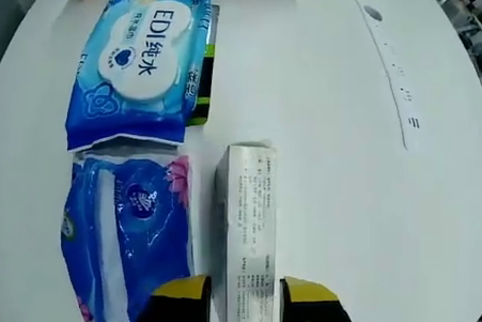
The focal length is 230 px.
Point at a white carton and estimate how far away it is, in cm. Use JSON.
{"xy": [247, 240], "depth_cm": 11.7}
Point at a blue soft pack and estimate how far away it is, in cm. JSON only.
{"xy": [124, 234], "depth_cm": 10.6}
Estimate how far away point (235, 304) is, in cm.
11.0
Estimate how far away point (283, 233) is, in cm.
18.5
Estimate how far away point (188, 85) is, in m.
0.154
